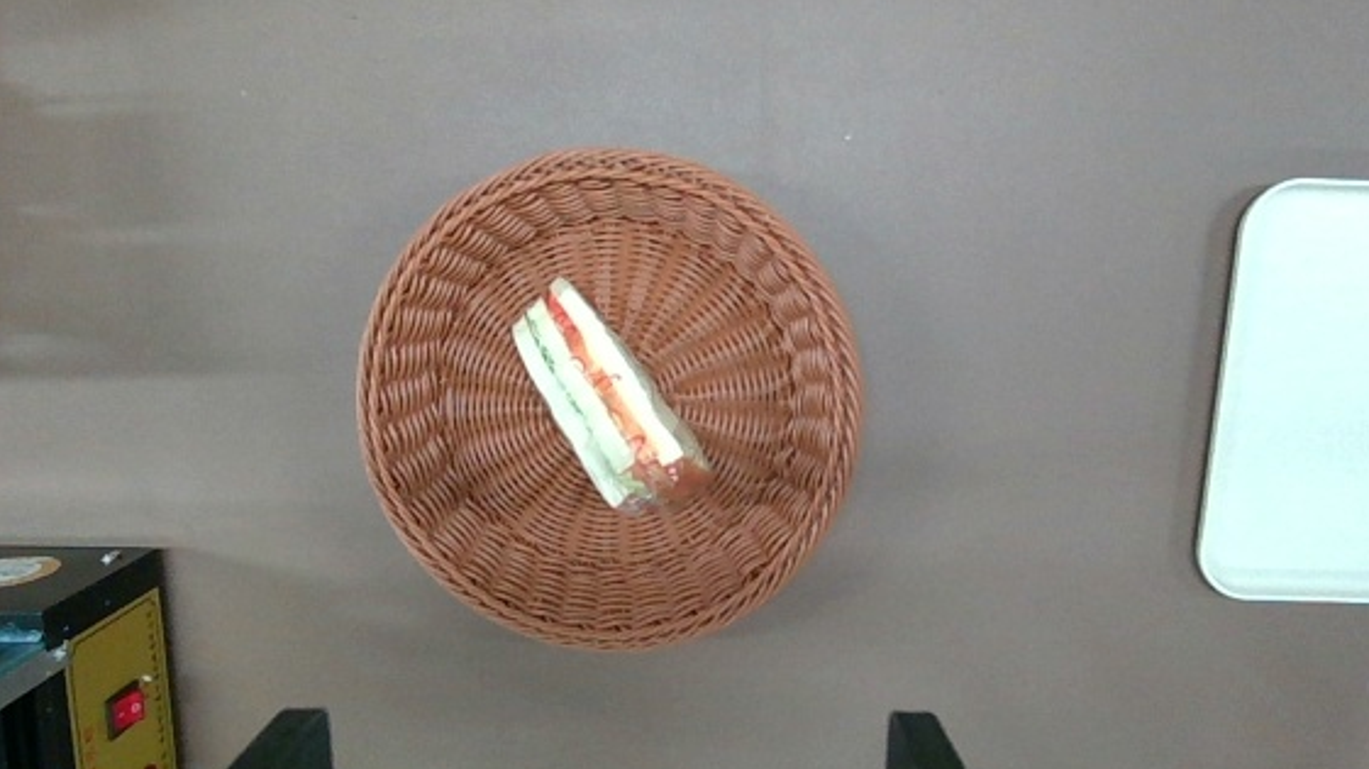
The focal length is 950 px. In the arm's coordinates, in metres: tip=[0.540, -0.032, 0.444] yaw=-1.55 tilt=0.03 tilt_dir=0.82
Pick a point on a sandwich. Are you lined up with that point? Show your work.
Sandwich: at (608, 401)
Spot straight below the gripper: (676, 433)
Gap right in the picture ≈ -0.036 m
Gap up in the picture ≈ 0.016 m
Picture right, in the arm's axes = (cos(yaw), sin(yaw)) = (cos(-1.55), sin(-1.55)) = (0.021, -1.000)
Picture up, in the arm's axes = (-sin(yaw), cos(yaw)) = (1.000, 0.021)
Move = gap right × picture right + gap up × picture up = -0.036 × (0.021, -1.000) + 0.016 × (1.000, 0.021) = (0.015, 0.036) m
Goal = tip + move = (0.540, -0.032) + (0.015, 0.036) = (0.555, 0.004) m
Distance to move = √(0.015² + 0.036²) = 0.039 m
Lined up (within 0.02 m)? 0.039 ≥ 0.02, so no
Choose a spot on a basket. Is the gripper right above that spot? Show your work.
Basket: at (457, 496)
Spot straight below the gripper: (676, 433)
Gap right in the picture ≈ -0.140 m
Gap up in the picture ≈ -0.054 m
Picture right, in the arm's axes = (cos(yaw), sin(yaw)) = (cos(-1.55), sin(-1.55)) = (0.021, -1.000)
Picture up, in the arm's axes = (-sin(yaw), cos(yaw)) = (1.000, 0.021)
Move = gap right × picture right + gap up × picture up = -0.140 × (0.021, -1.000) + (-0.054) × (1.000, 0.021) = (-0.057, 0.139) m
Goal = tip + move = (0.540, -0.032) + (-0.057, 0.139) = (0.483, 0.107) m
Distance to move = √((-0.057)² + 0.139²) = 0.150 m
Lined up (within 0.02 m)? 0.150 ≥ 0.02, so no
